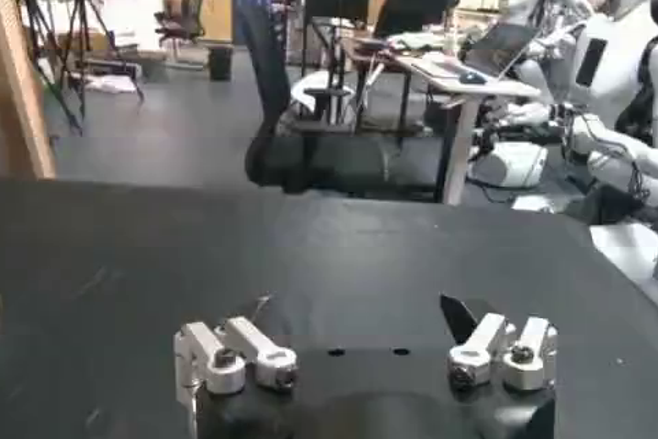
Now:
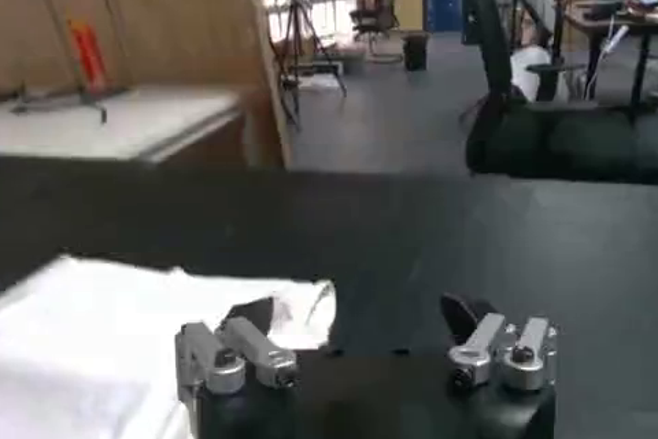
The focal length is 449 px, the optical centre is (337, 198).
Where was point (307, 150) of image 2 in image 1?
[91, 154]
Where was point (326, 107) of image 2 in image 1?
[119, 110]
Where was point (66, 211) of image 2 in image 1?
out of view
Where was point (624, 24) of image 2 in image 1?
[381, 62]
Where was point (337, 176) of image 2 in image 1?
[56, 181]
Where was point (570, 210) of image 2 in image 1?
[261, 214]
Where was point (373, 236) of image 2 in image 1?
[70, 239]
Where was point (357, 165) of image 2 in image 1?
[146, 173]
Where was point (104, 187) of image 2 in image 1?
out of view
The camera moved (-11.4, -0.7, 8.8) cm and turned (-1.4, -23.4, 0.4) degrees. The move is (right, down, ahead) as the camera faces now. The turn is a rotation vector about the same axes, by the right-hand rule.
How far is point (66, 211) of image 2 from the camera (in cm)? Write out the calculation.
Same point in image 1: out of view, so can't triangulate
Depth by eye ≈ 61.1 cm
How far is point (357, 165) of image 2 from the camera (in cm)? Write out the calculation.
Same point in image 1: (146, 173)
Lens distortion: small
Corrected for the turn = (146, 173) rotated by (1.4, 23.4, -0.4) degrees = (339, 165)
Parallax in x = 339 - 357 = -18 px
Pixels from centre = 339 - 337 = 2 px
Depth = (focal length · move right - pixels from centre · move ahead) / parallax = (449 · (-11.4) - 2 · 8.8) / (-18) = (-5118.6 - 17.6) / (-18) = -5136.2 / (-18) = 285.3 cm
